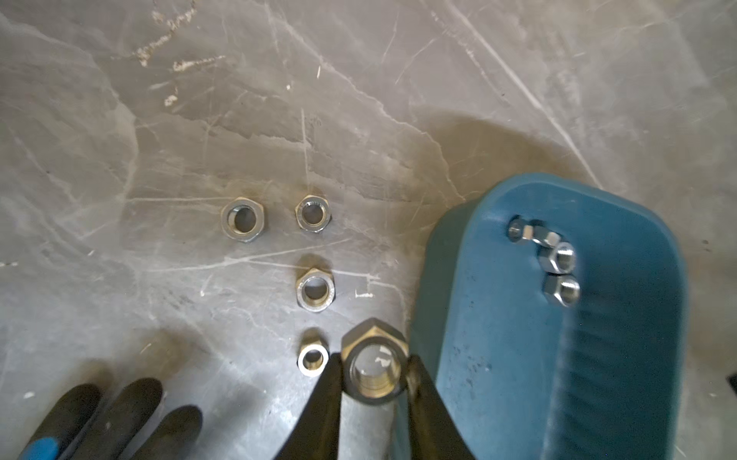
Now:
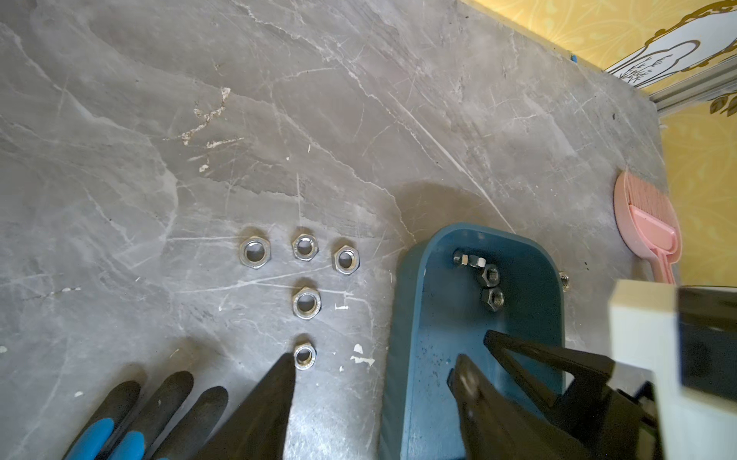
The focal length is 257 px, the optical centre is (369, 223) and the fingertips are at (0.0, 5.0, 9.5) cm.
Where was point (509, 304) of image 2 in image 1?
[587, 299]
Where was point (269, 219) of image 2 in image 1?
[264, 174]
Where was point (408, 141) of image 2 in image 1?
[461, 62]
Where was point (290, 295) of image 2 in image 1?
[294, 278]
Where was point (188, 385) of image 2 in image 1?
[150, 400]
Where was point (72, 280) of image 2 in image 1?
[6, 253]
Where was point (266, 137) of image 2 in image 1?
[257, 55]
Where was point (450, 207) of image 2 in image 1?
[517, 161]
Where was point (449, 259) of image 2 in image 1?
[503, 230]
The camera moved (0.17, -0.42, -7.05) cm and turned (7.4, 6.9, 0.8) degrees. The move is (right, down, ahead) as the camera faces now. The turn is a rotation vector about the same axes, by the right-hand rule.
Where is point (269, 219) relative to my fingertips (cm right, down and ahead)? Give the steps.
In image 1: (264, 174)
Lens distortion: small
Without the rotation = (264, 174) rotated by (-7.4, -6.9, -0.8) degrees = (227, 208)
Parallax in x = 227 - 269 = -42 px
Pixels from centre = 227 - 369 = -142 px
Depth = (focal length * move right - pixels from centre * move ahead) / parallax = (257 * 0.17 - (-142) * (-7.05)) / (-42) = (43.69 - 1001.1) / (-42) = -957.41 / (-42) = 22.8 cm
Right of the camera = (x - centre x) * depth / focal length = (269 - 369) * 22.8 / 257 = -8.9 cm
Down from the camera = (y - centre y) * depth / focal length = (219 - 223) * 22.8 / 257 = -0.4 cm
From the fingertips = (right, down, depth) - fingertips = (-8.9, -0.4, 22.8) - (0.0, 5.0, 9.5) = (-8.9, -5.4, 13.3) cm
Between the fingers? no
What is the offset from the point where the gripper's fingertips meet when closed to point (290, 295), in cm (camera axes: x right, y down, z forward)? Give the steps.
In image 1: (294, 278)
Lens distortion: small
Without the rotation = (294, 278) rotated by (-7.4, -6.9, -0.8) degrees = (256, 319)
Parallax in x = 256 - 290 = -34 px
Pixels from centre = 256 - 369 = -113 px
Depth = (focal length * move right - pixels from centre * move ahead) / parallax = (257 * 0.17 - (-113) * (-7.05)) / (-34) = (43.69 - 796.65) / (-34) = -752.96 / (-34) = 22.1 cm
Right of the camera: about -6.8 cm
Down from the camera: about 5.8 cm
From the fingertips = (right, down, depth) - fingertips = (-6.8, 5.8, 22.1) - (0.0, 5.0, 9.5) = (-6.8, 0.8, 12.6) cm
Between the fingers? no
